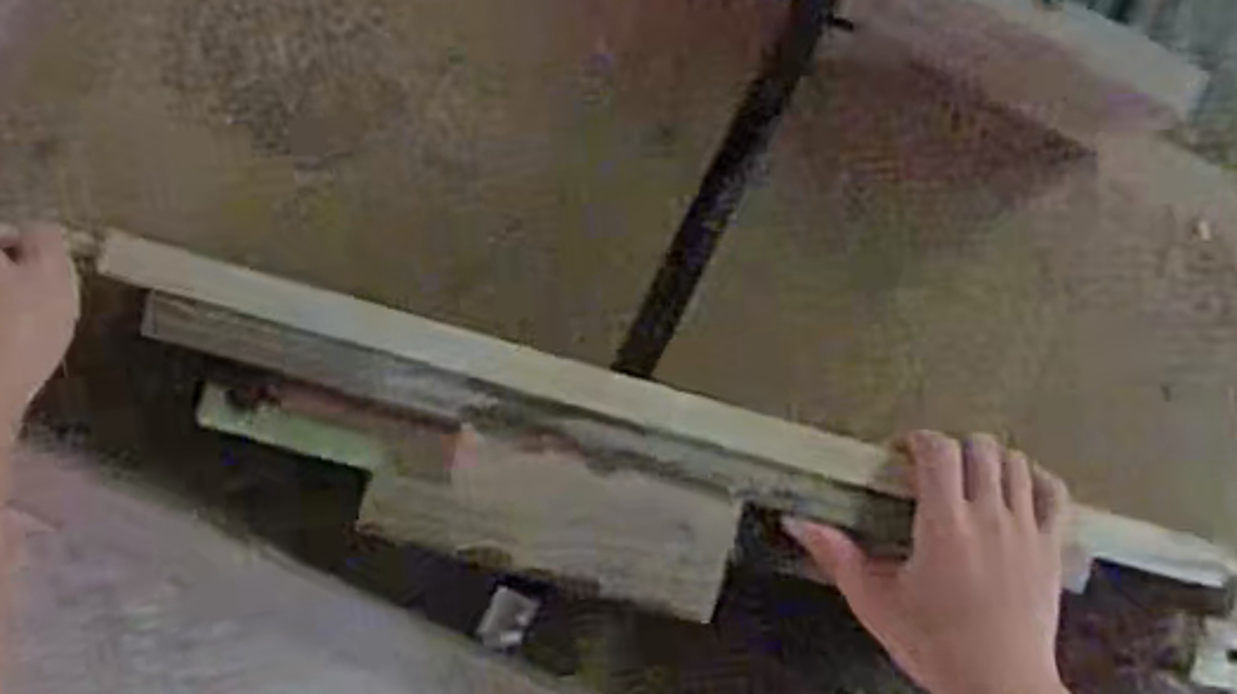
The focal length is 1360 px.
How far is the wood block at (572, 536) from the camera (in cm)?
68.4
